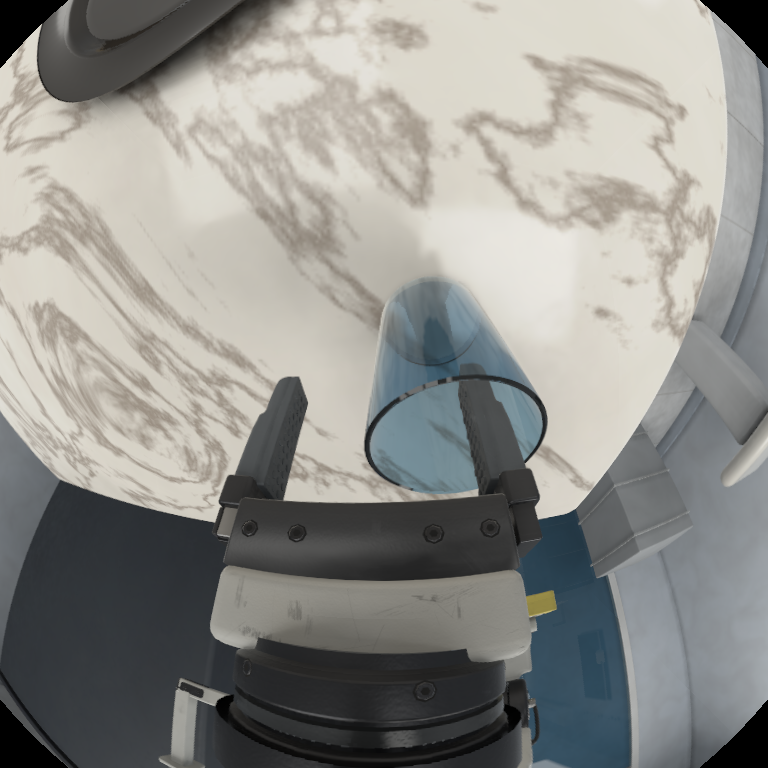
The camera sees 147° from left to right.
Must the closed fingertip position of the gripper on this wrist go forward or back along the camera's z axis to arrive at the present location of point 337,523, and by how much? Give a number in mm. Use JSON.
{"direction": "back", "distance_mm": 66}

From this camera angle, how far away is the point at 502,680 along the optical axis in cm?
3.5

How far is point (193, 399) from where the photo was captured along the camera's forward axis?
214 millimetres

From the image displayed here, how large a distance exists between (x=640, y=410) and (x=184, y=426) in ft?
1.451

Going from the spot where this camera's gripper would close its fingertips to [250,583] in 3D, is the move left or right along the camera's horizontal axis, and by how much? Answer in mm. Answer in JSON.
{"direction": "left", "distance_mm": 28}

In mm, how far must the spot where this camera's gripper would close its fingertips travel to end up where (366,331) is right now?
55

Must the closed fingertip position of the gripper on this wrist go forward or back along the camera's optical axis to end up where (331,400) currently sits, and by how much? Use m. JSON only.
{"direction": "forward", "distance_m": 0.081}

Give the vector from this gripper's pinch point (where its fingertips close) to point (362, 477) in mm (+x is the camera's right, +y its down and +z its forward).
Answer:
(-19, 89, 147)

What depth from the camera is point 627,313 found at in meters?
0.156

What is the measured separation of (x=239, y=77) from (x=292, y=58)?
0.027 metres

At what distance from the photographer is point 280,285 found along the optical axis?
0.155 meters

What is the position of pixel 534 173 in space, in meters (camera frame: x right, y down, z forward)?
(0.075, -0.105, 0.110)

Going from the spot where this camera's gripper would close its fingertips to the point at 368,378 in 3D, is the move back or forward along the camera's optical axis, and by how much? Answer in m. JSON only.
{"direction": "forward", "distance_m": 0.067}

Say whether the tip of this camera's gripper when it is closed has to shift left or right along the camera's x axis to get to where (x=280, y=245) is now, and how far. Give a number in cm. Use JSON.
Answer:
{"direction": "left", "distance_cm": 5.3}

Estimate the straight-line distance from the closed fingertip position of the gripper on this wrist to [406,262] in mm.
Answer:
67

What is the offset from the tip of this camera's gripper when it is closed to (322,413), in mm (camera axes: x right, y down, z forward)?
(-44, 21, 90)

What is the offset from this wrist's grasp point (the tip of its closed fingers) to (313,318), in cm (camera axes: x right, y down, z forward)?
(-3.9, -3.9, 3.8)

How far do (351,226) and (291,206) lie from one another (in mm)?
33

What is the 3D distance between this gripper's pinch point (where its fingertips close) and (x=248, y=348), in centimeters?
10.4

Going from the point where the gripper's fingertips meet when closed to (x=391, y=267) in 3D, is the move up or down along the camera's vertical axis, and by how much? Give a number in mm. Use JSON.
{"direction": "up", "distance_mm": 61}
